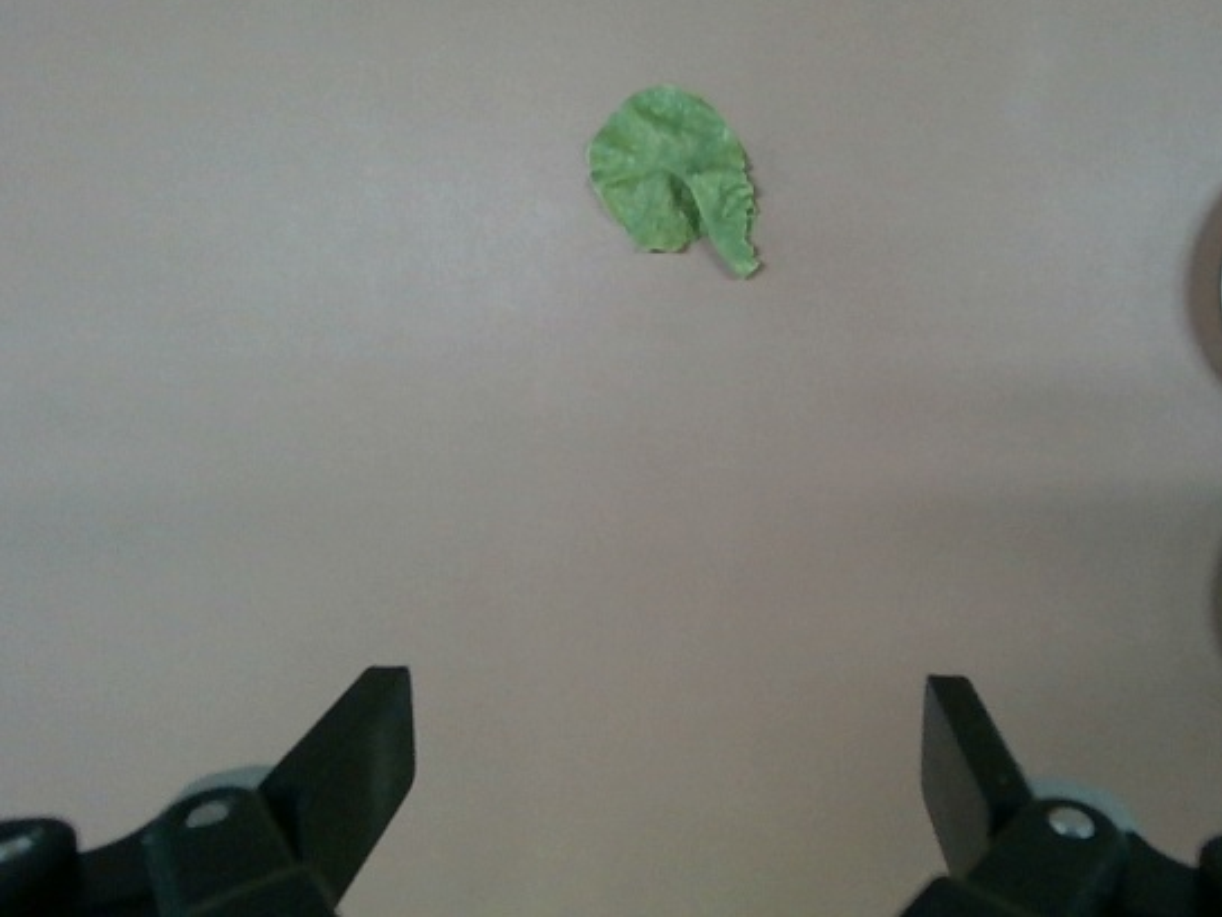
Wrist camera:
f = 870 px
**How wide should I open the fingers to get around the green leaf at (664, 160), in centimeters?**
Just about 9.9 centimeters.

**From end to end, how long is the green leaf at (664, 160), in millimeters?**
Around 147 millimeters long.

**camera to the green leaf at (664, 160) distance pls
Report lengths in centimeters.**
Roughly 60.7 centimeters.

